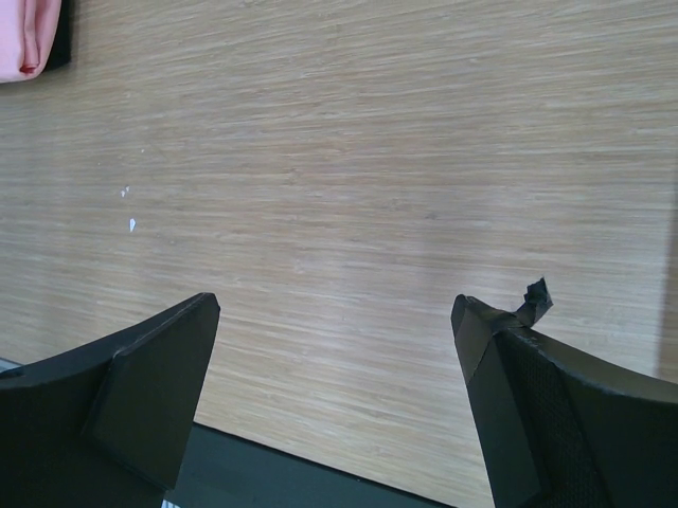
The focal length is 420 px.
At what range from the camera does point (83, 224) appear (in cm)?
54.6

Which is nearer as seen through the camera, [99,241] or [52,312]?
[99,241]

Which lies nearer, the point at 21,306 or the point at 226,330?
the point at 226,330

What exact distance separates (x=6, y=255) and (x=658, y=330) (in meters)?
0.81

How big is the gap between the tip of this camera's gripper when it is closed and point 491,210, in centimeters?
22.1

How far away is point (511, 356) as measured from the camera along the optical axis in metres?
0.10

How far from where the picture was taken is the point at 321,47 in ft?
1.26

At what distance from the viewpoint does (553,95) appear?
30.3cm

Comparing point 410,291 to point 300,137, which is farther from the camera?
point 300,137

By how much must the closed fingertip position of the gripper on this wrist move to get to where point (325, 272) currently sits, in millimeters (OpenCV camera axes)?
(-11, 0, 244)

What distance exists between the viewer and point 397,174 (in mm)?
358

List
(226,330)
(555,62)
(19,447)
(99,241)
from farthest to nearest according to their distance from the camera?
(99,241) > (226,330) > (555,62) > (19,447)

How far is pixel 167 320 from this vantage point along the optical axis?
11.0 cm

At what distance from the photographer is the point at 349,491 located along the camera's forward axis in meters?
0.39

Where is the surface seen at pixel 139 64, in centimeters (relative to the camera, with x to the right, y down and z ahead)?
(-23.9, -22.5, 48.7)

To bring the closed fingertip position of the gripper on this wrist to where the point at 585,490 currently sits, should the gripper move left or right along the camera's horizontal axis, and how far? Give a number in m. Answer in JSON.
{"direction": "right", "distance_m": 0.046}

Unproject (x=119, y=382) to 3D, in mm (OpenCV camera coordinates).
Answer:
(-46, 27, 85)

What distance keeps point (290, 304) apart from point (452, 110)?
0.23 meters

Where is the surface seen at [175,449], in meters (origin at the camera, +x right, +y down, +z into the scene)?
(-0.046, 0.055, 0.115)

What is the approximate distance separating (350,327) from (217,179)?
21.3 cm

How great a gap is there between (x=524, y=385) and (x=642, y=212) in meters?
0.26

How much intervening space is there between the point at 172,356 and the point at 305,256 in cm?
29.3

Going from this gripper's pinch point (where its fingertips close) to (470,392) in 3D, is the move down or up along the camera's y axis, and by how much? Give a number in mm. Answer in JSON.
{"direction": "down", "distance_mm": 27}

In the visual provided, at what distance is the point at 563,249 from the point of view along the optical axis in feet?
1.00

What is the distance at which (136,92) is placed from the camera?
1.615 ft

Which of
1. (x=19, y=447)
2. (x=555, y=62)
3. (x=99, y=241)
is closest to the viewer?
(x=19, y=447)

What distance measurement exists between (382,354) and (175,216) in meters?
0.28
